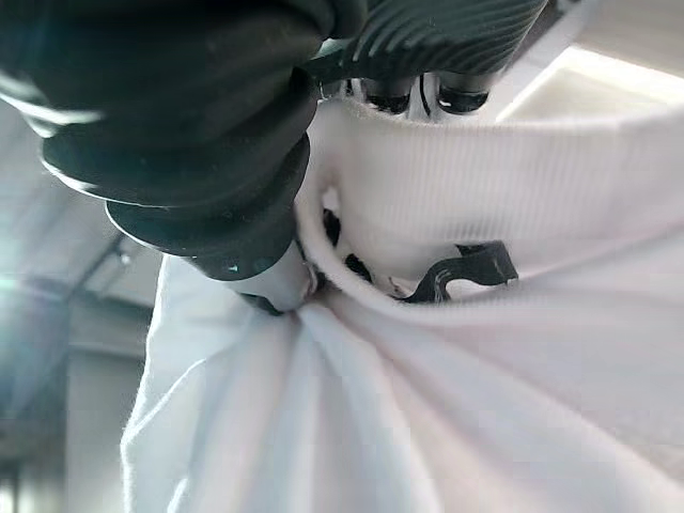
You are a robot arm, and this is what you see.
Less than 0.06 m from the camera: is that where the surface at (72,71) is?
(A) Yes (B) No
(A)
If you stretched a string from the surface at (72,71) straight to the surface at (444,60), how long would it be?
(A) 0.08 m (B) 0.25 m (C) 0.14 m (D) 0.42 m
(A)
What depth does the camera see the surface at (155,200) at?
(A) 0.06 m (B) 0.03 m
(A)
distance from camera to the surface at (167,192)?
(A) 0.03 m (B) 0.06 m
(B)
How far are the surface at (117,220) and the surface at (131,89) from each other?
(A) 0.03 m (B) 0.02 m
(A)
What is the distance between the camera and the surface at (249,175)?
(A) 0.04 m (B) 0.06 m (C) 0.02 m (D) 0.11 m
(B)
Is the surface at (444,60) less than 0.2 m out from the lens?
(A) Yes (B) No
(A)
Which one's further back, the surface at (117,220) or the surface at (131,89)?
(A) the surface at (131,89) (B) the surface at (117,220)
(B)
